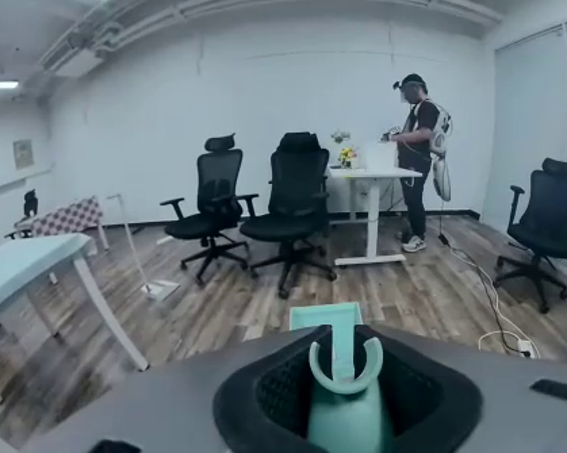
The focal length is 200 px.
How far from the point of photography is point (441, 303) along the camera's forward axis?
96.9cm

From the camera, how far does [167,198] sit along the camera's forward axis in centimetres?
298.7

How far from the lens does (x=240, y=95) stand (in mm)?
2316

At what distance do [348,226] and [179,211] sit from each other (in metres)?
1.755

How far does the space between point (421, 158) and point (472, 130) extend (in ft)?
4.651

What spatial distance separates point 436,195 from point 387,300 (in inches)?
76.69

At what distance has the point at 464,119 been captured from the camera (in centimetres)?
175.2

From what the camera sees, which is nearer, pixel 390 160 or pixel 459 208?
pixel 390 160

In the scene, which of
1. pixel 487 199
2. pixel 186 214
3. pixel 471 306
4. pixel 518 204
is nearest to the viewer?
pixel 471 306

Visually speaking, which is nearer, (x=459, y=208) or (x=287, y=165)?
(x=287, y=165)

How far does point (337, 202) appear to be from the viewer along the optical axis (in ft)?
8.288

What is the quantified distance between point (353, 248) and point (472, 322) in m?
1.180

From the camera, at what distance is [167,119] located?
2589 mm

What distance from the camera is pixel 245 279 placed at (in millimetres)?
1605

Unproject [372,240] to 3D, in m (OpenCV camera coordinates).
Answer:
(0.654, 0.103, 1.405)

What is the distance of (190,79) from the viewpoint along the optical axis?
235.4 centimetres

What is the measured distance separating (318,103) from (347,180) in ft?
3.266

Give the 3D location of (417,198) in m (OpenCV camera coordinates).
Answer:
(1.181, -0.264, 1.549)

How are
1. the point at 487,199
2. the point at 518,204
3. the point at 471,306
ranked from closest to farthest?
the point at 471,306 < the point at 518,204 < the point at 487,199

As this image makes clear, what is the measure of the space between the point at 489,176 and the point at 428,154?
1.384 meters

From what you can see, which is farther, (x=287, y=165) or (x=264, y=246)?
(x=264, y=246)

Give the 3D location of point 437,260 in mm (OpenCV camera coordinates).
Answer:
(1281, 298, 1384)

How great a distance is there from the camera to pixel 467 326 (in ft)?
2.491
